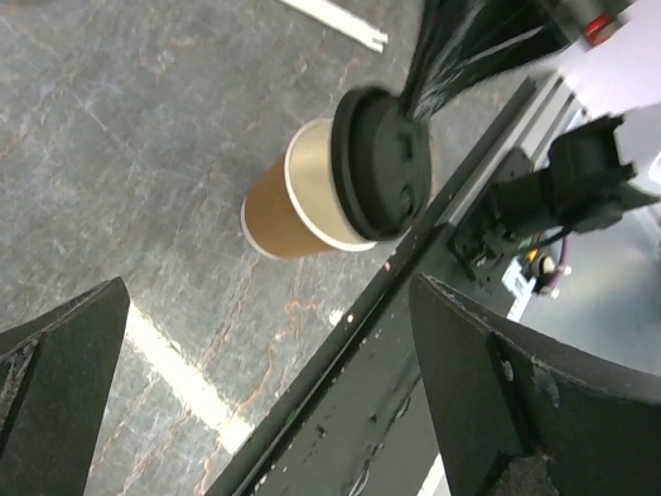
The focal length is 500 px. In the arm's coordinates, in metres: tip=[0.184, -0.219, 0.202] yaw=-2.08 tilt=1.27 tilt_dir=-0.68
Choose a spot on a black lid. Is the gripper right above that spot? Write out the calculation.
Black lid: pixel (381, 149)
Spot straight below the gripper: (123, 351)
Gap right in the picture ~ 0.086 m
Gap up in the picture ~ 0.088 m
Picture right, in the arm's axes = (cos(yaw), sin(yaw)) = (cos(-2.08), sin(-2.08)) = (-0.487, -0.873)
Picture up, in the arm's axes = (-sin(yaw), cos(yaw)) = (0.873, -0.487)
Move = gap right * picture right + gap up * picture up = 0.086 * (-0.487, -0.873) + 0.088 * (0.873, -0.487) = (0.035, -0.118) m
New position = tip + move = (0.184, -0.219) + (0.035, -0.118) = (0.219, -0.337) m
Distance to move = sqrt(0.035**2 + (-0.118)**2) = 0.123 m
Lined up (within 0.02 m)? 0.123 >= 0.02, so no
